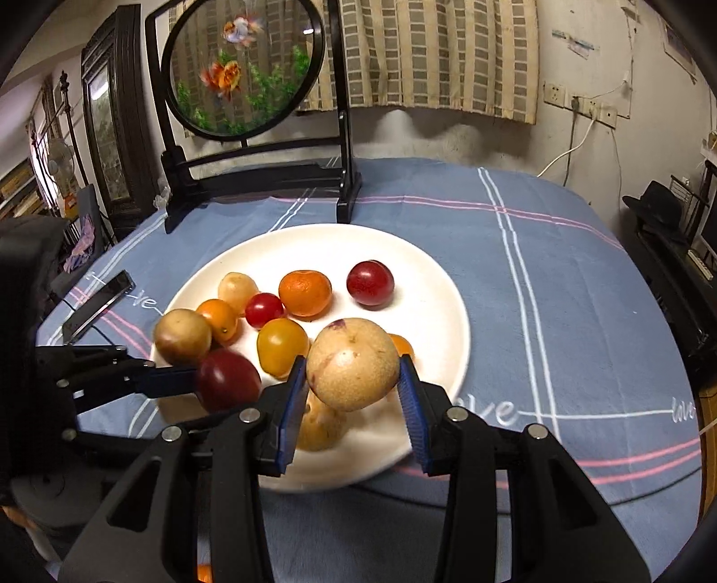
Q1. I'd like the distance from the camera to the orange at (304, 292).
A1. 215 mm

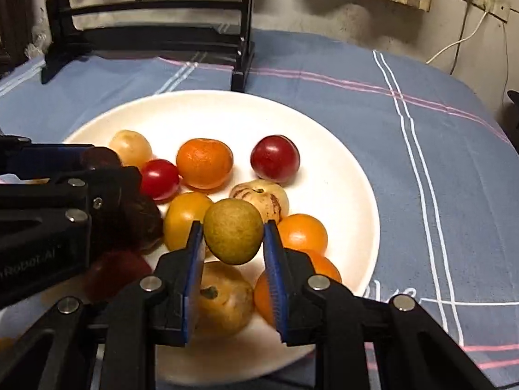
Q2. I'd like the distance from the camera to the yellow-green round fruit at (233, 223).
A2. 110 mm

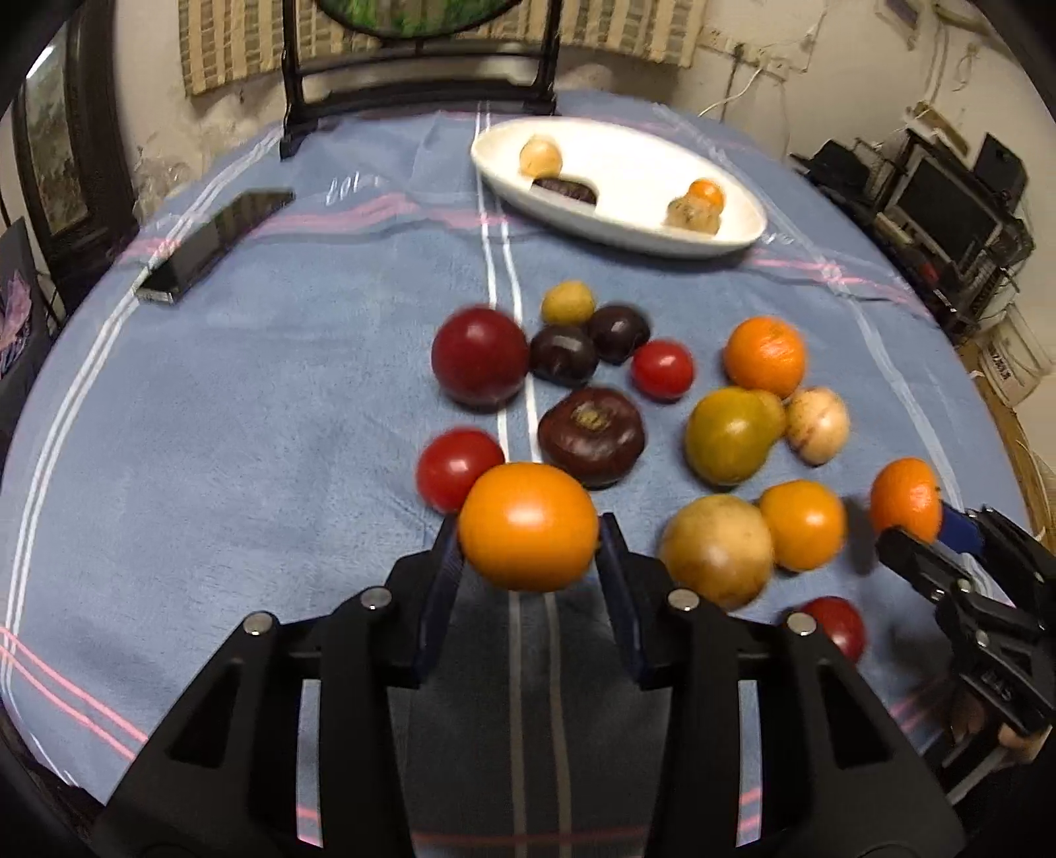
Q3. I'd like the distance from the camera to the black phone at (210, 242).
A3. 229 mm

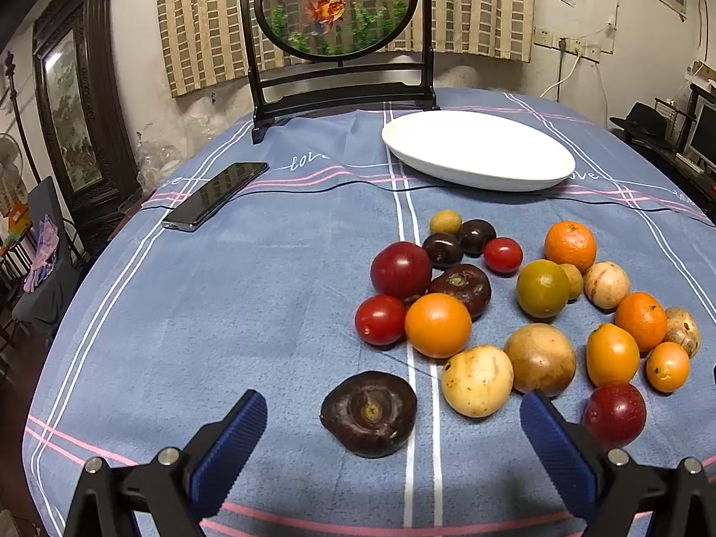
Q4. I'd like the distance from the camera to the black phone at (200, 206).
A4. 314 mm

